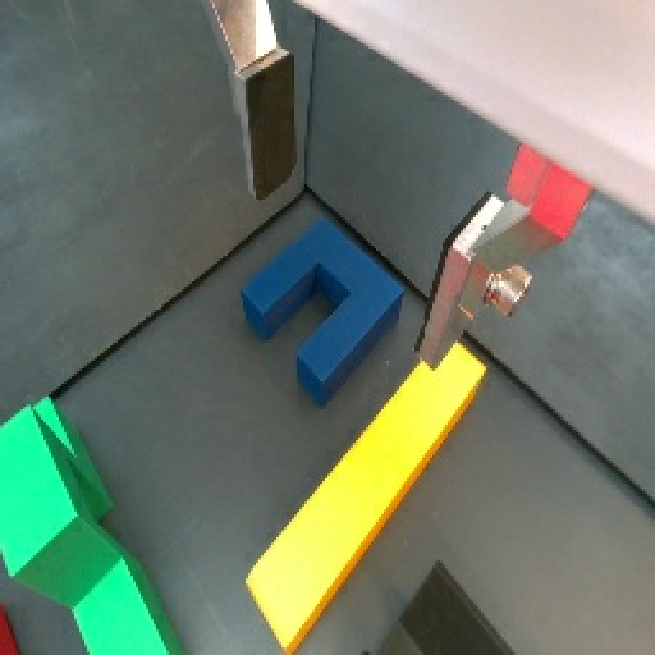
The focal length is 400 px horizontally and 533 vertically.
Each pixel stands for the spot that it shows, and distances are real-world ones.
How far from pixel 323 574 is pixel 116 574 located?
118 mm

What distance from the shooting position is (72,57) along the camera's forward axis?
0.312m

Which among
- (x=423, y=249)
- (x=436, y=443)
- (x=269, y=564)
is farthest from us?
(x=423, y=249)

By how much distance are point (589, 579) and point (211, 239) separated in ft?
1.187

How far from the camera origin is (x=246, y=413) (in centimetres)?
32.1

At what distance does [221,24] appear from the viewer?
5.23 inches

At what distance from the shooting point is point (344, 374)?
32.6cm

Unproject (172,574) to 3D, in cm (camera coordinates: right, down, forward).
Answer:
(-9.8, 12.2, 26.5)

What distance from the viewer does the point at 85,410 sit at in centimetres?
32.1

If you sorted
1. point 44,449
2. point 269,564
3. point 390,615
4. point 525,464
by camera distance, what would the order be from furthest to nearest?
point 525,464, point 390,615, point 269,564, point 44,449

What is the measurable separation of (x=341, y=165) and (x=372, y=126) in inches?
1.64

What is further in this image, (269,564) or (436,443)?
(436,443)

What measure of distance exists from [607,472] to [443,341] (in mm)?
262

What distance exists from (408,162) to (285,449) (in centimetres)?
22.9

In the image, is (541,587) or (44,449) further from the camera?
(541,587)

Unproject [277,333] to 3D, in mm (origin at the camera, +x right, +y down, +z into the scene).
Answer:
(-37, 2, 356)

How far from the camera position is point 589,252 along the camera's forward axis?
304mm

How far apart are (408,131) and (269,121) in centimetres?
25.8

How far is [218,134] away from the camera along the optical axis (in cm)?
37.8

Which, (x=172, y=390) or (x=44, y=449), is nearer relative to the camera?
(x=44, y=449)

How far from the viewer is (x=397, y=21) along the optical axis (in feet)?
0.231

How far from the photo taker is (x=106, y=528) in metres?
0.278

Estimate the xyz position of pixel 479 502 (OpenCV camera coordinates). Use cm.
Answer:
(11.6, 9.4, 29.0)
